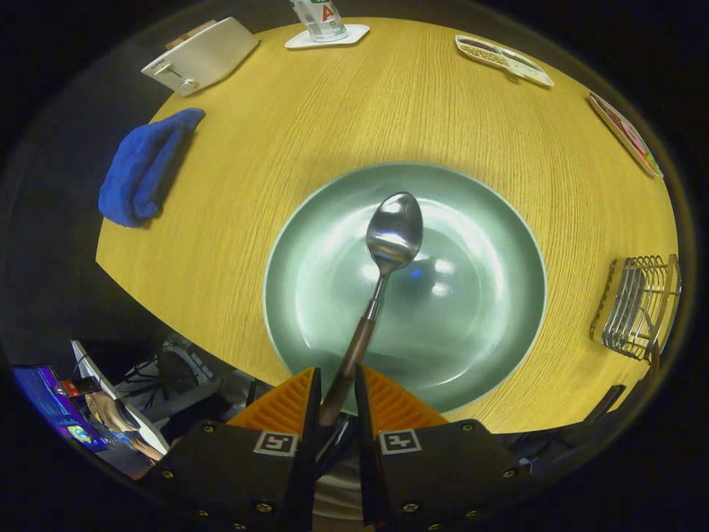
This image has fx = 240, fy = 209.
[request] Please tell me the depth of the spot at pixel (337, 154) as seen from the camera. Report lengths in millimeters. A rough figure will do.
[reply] 202
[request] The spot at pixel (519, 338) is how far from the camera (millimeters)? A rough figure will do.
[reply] 144
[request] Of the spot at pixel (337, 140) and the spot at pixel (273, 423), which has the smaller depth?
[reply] spot at pixel (273, 423)
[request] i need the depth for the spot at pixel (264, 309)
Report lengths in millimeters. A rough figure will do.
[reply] 171
